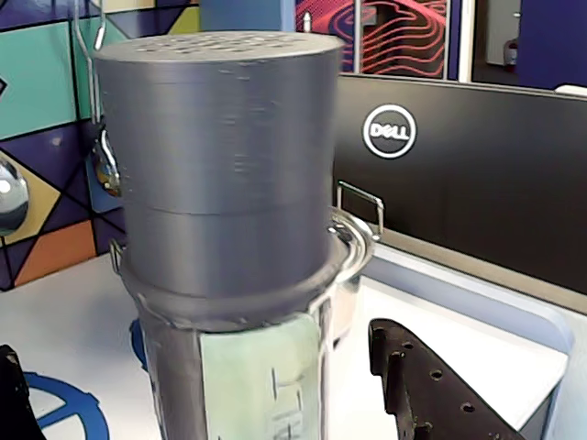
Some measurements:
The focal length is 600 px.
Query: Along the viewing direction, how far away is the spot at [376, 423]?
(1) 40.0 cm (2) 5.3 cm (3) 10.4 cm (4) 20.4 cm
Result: (4) 20.4 cm
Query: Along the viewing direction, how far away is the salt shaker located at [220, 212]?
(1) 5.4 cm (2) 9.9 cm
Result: (2) 9.9 cm
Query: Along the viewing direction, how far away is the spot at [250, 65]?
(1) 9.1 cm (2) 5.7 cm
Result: (1) 9.1 cm
